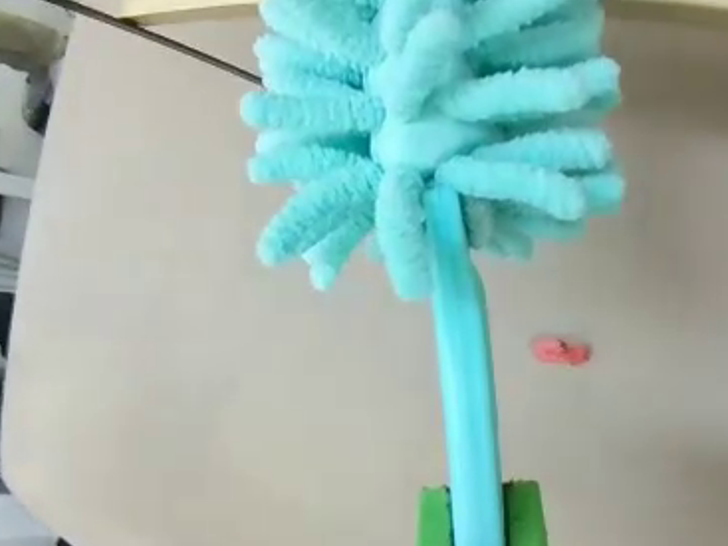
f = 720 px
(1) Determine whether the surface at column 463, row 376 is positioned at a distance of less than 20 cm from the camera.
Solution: Yep
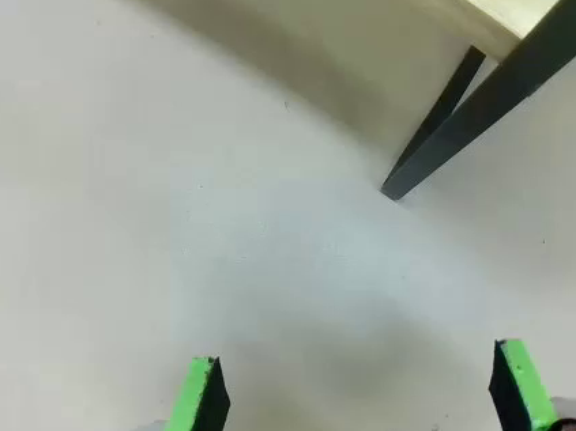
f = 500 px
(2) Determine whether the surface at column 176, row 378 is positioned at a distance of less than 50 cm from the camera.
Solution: Yep
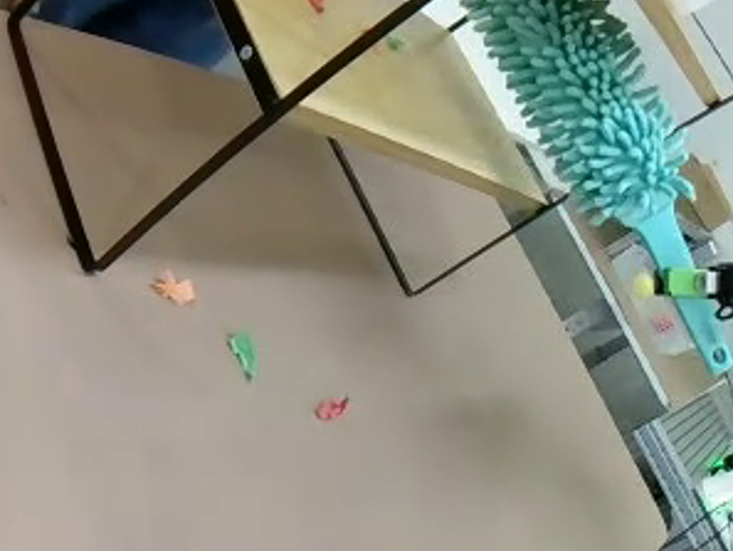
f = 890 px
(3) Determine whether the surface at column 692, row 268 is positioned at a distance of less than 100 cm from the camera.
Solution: Yep
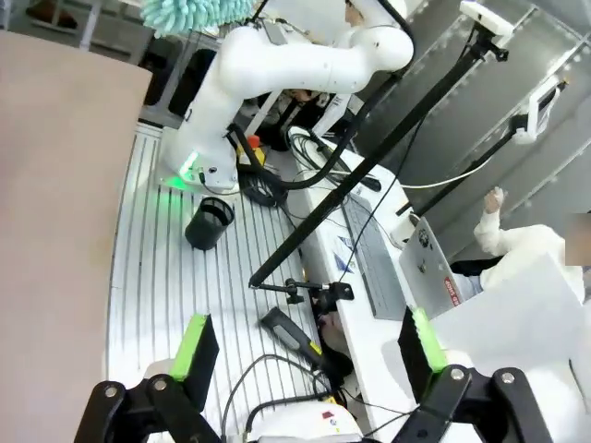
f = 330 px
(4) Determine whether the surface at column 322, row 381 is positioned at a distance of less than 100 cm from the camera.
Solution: Yep
